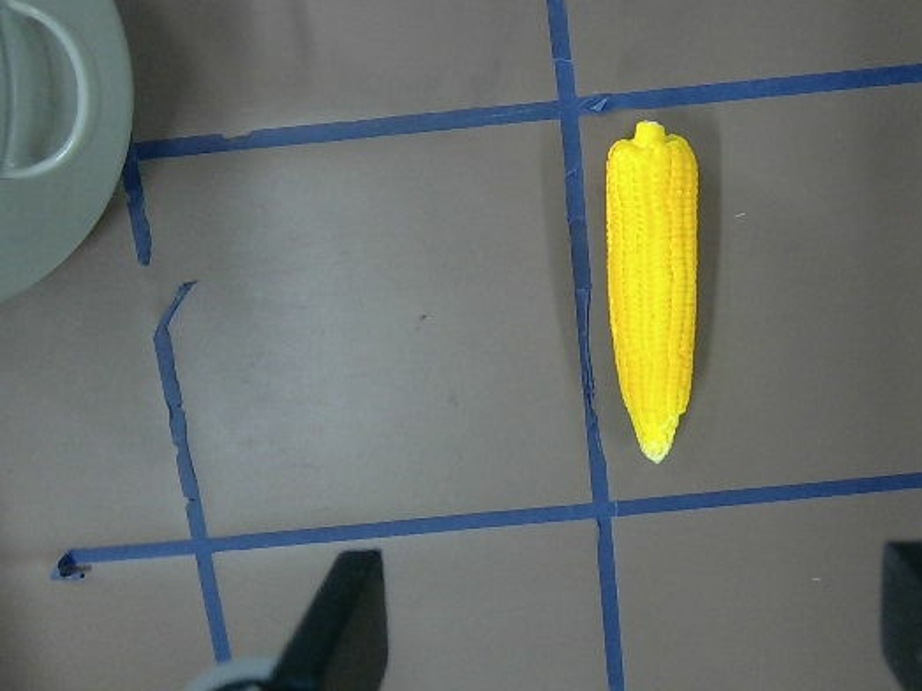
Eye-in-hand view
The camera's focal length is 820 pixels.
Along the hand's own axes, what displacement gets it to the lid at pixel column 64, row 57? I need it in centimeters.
left by 23 centimeters, up by 13 centimeters, forward by 20 centimeters
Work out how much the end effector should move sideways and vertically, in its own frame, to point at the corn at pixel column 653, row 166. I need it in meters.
right by 0.03 meters, up by 0.08 meters
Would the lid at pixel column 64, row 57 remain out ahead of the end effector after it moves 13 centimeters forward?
yes
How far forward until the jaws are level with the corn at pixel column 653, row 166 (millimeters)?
260 millimeters
